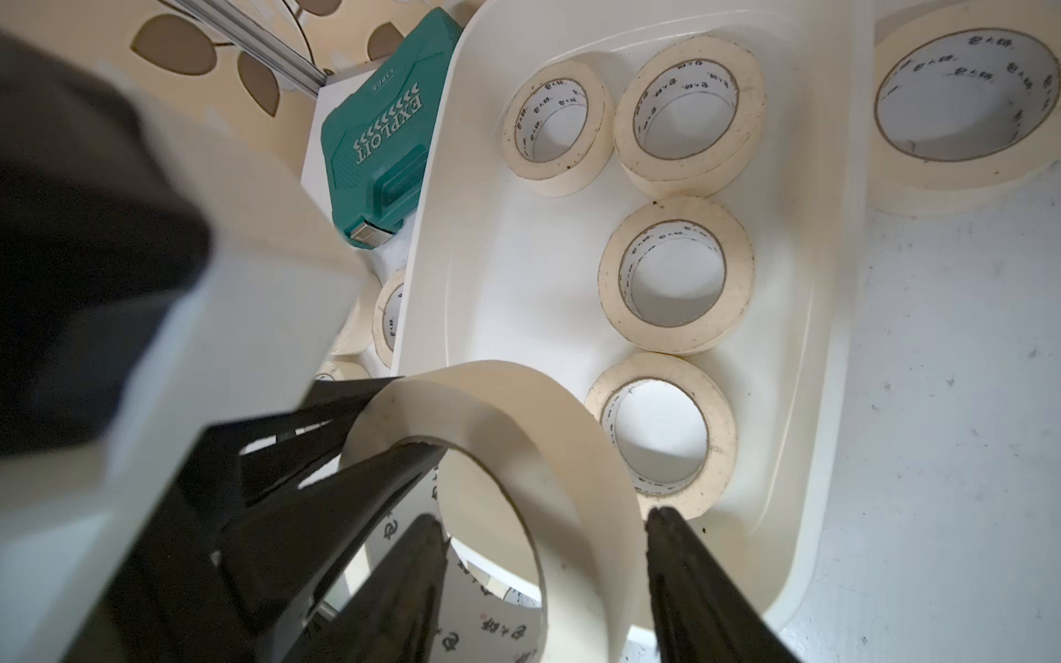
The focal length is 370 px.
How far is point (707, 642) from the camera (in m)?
0.062
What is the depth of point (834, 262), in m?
0.204
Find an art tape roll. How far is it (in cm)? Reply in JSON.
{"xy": [705, 65], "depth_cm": 29.8}
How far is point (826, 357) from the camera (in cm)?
19.2
